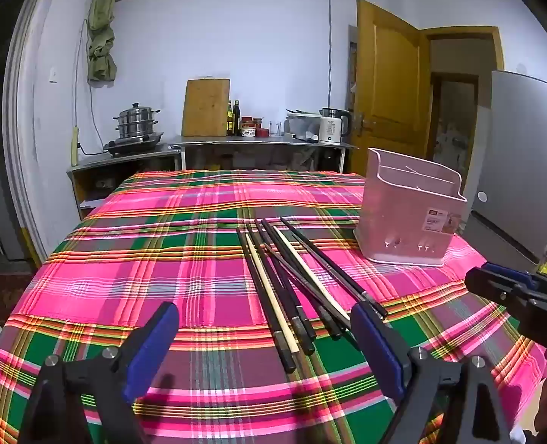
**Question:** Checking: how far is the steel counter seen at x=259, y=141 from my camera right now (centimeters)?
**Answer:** approximately 127.0cm

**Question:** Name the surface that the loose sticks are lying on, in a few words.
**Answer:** A table with a plaid cloth

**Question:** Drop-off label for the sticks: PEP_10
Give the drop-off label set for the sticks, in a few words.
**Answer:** PEP_10

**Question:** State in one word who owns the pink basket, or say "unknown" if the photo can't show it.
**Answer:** Unknown

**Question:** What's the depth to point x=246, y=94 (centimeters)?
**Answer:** approximately 153.3cm

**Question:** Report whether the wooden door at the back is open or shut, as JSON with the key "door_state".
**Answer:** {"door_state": "open"}

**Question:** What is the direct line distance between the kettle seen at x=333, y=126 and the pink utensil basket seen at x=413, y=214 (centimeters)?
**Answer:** approximately 125.2cm

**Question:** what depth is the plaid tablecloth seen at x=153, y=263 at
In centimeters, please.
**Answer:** approximately 25.8cm

